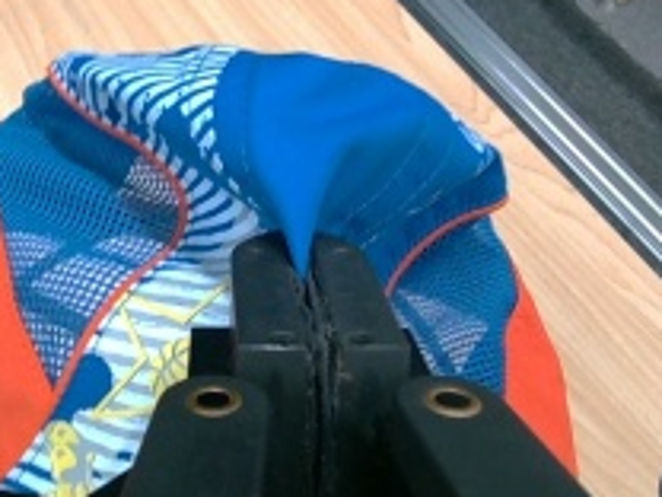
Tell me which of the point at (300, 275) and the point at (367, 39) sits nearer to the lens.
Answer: point at (300, 275)
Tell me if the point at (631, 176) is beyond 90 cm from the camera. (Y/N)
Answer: Y
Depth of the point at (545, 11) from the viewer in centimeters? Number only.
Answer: 145.3
